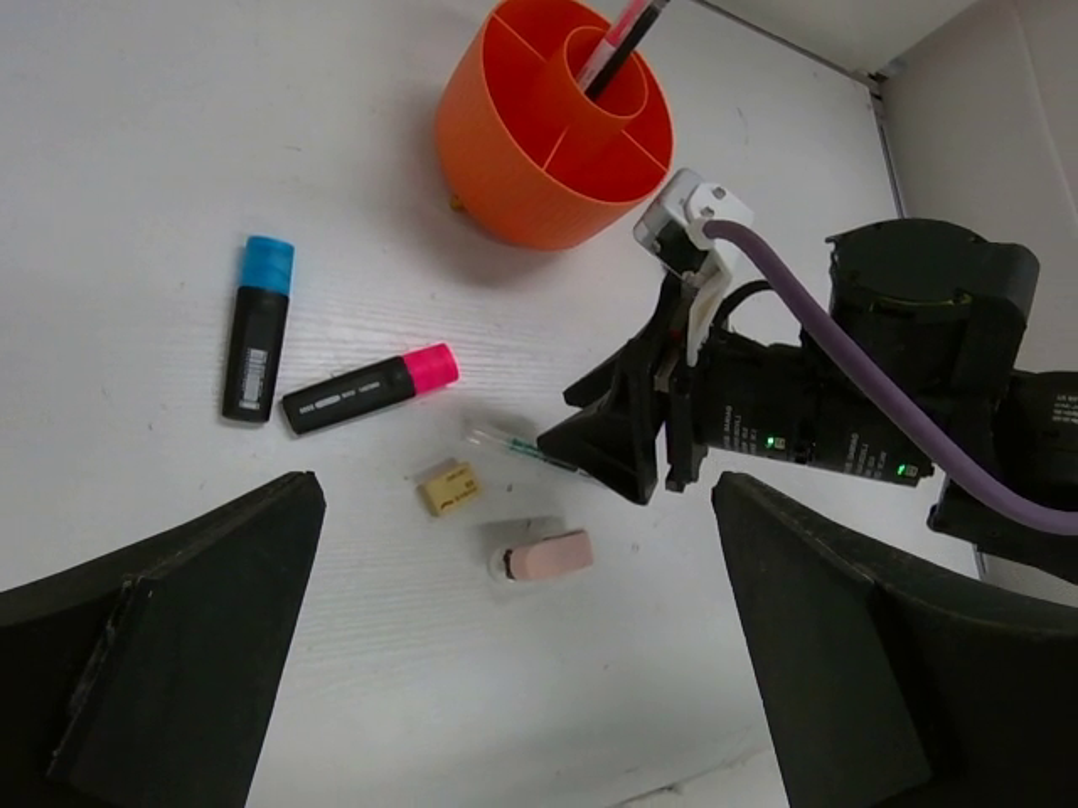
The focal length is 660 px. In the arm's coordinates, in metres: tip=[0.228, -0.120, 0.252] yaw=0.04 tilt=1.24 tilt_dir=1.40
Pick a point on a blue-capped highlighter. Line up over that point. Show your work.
Blue-capped highlighter: at (258, 327)
Where the gripper would land: (300, 559)
Gap right in the image ≈ -0.036 m
Gap up in the image ≈ 0.121 m
Image right, in the arm's axes = (cos(yaw), sin(yaw)) = (cos(0.04), sin(0.04)) = (0.999, 0.040)
Image up, in the arm's axes = (-sin(yaw), cos(yaw)) = (-0.040, 0.999)
Move = gap right × image right + gap up × image up = -0.036 × (0.999, 0.040) + 0.121 × (-0.040, 0.999) = (-0.041, 0.119) m
Goal = tip + move = (0.228, -0.120) + (-0.041, 0.119) = (0.187, -0.001) m
Length of the move = √((-0.041)² + 0.119²) = 0.126 m
Already lined up (within 0.02 m)? 0.126 ≥ 0.02, so no
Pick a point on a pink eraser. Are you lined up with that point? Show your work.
Pink eraser: at (549, 556)
Where the gripper would land: (300, 559)
Gap right in the image ≈ 0.136 m
Gap up in the image ≈ 0.004 m
Image right, in the arm's axes = (cos(yaw), sin(yaw)) = (cos(0.04), sin(0.04)) = (0.999, 0.040)
Image up, in the arm's axes = (-sin(yaw), cos(yaw)) = (-0.040, 0.999)
Move = gap right × image right + gap up × image up = 0.136 × (0.999, 0.040) + 0.004 × (-0.040, 0.999) = (0.136, 0.009) m
Goal = tip + move = (0.228, -0.120) + (0.136, 0.009) = (0.364, -0.111) m
Length of the move = √(0.136² + 0.009²) = 0.136 m
Lined up (within 0.02 m)? 0.136 ≥ 0.02, so no
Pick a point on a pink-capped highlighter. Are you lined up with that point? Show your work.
Pink-capped highlighter: at (371, 389)
Where the gripper would land: (300, 559)
Gap right in the image ≈ 0.028 m
Gap up in the image ≈ 0.096 m
Image right, in the arm's axes = (cos(yaw), sin(yaw)) = (cos(0.04), sin(0.04)) = (0.999, 0.040)
Image up, in the arm's axes = (-sin(yaw), cos(yaw)) = (-0.040, 0.999)
Move = gap right × image right + gap up × image up = 0.028 × (0.999, 0.040) + 0.096 × (-0.040, 0.999) = (0.024, 0.097) m
Goal = tip + move = (0.228, -0.120) + (0.024, 0.097) = (0.252, -0.023) m
Length of the move = √(0.024² + 0.097²) = 0.100 m
Lined up (within 0.02 m)? 0.100 ≥ 0.02, so no
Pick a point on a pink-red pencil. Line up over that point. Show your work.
Pink-red pencil: at (615, 42)
Where the gripper would land: (300, 559)
Gap right in the image ≈ 0.129 m
Gap up in the image ≈ 0.301 m
Image right, in the arm's axes = (cos(yaw), sin(yaw)) = (cos(0.04), sin(0.04)) = (0.999, 0.040)
Image up, in the arm's axes = (-sin(yaw), cos(yaw)) = (-0.040, 0.999)
Move = gap right × image right + gap up × image up = 0.129 × (0.999, 0.040) + 0.301 × (-0.040, 0.999) = (0.117, 0.306) m
Goal = tip + move = (0.228, -0.120) + (0.117, 0.306) = (0.345, 0.186) m
Length of the move = √(0.117² + 0.306²) = 0.328 m
Already lined up (within 0.02 m)? 0.328 ≥ 0.02, so no
